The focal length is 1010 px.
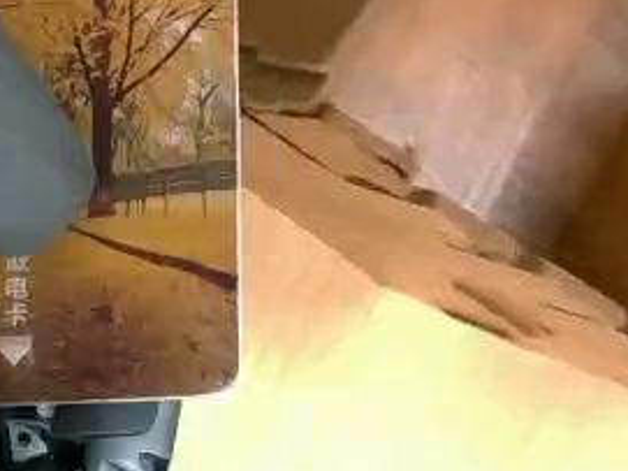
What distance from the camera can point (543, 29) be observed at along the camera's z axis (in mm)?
251

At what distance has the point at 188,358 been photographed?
119 mm

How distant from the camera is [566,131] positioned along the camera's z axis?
26.2 centimetres

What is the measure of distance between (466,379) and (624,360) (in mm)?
155

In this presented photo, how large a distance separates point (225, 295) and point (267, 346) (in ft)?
0.686

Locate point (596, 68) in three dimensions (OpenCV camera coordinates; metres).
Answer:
(0.064, -0.038, 0.263)

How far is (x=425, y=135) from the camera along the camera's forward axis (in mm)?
239

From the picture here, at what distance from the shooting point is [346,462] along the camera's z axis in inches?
14.30

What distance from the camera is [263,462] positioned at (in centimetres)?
33.9

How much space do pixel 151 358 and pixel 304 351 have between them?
8.71 inches

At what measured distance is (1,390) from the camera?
11.8 cm

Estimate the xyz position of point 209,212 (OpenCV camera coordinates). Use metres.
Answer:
(-0.013, -0.003, 0.122)

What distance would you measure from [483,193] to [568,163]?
0.025 metres

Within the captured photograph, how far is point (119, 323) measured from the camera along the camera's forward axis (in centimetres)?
12.0

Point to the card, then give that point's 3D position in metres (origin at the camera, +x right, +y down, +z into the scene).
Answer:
(151, 75), at (-0.020, -0.019, 0.123)
